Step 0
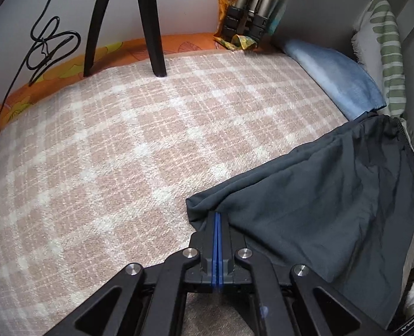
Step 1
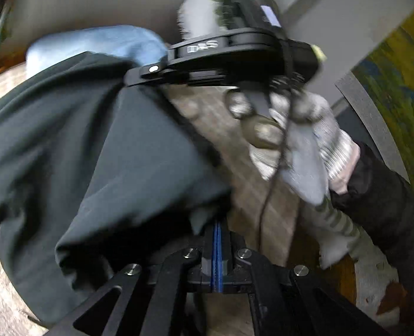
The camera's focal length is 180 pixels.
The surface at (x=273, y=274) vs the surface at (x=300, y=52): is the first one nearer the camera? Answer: yes
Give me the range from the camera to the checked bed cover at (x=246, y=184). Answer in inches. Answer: around 10.9 inches
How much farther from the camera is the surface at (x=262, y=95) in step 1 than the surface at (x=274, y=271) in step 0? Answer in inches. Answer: 2.4 inches
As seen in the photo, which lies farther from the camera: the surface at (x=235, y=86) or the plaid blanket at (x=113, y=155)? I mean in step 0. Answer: the surface at (x=235, y=86)
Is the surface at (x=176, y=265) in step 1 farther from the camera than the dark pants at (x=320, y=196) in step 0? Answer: no
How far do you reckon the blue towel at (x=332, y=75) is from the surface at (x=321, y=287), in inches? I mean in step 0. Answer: around 15.4 inches
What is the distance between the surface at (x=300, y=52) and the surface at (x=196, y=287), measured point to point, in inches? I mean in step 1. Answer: around 5.7 inches
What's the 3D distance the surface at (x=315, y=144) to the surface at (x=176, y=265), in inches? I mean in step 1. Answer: around 5.0 inches
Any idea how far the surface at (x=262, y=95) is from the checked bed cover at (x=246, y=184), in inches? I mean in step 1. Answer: around 7.0 inches
